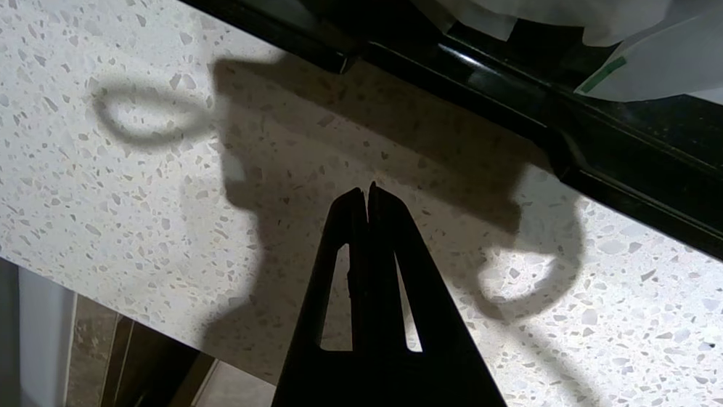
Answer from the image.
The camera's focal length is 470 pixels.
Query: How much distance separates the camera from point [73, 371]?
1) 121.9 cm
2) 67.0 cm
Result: 2
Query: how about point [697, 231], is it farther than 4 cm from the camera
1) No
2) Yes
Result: 2
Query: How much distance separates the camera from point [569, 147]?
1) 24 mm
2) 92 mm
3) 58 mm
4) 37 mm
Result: 2
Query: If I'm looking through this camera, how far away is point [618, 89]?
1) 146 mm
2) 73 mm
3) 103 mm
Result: 3
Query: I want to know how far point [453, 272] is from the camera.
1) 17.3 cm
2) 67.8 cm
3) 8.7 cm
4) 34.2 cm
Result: 1
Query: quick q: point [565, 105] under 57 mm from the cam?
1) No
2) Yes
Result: 1
